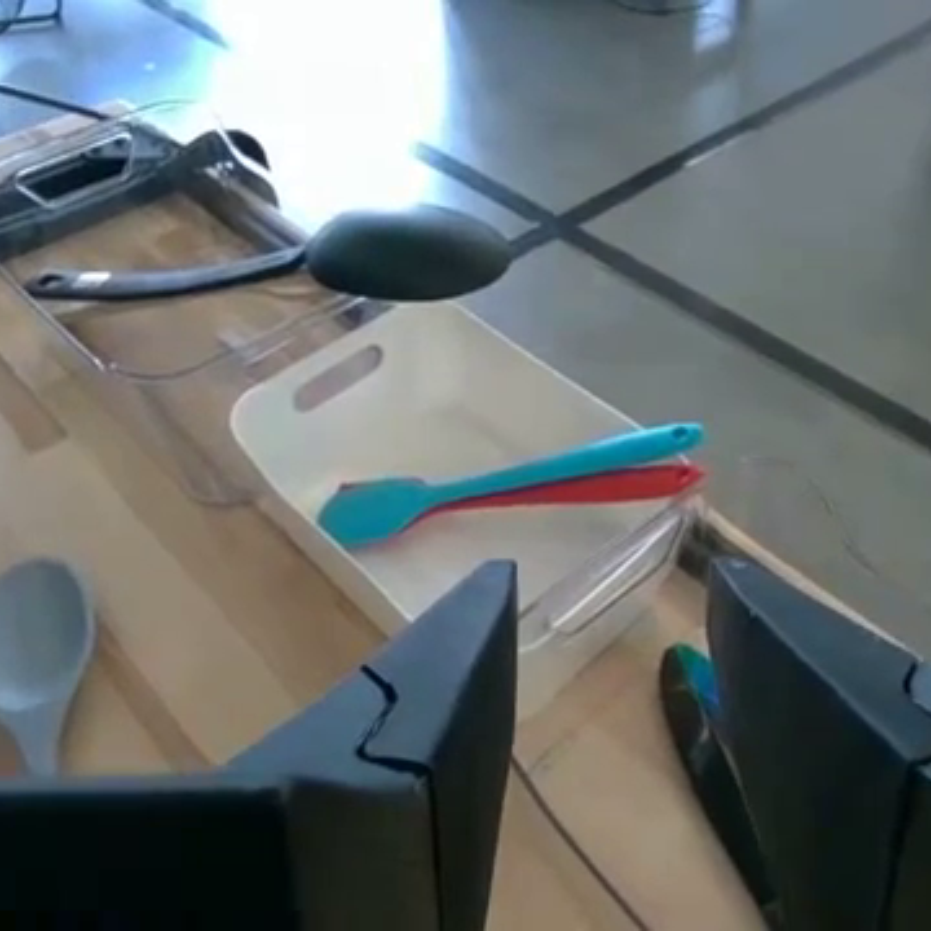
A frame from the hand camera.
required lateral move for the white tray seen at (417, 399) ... Left
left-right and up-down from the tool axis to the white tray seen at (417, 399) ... Left by 8.6 centimetres / down by 8.3 centimetres
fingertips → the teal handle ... 27.4 centimetres
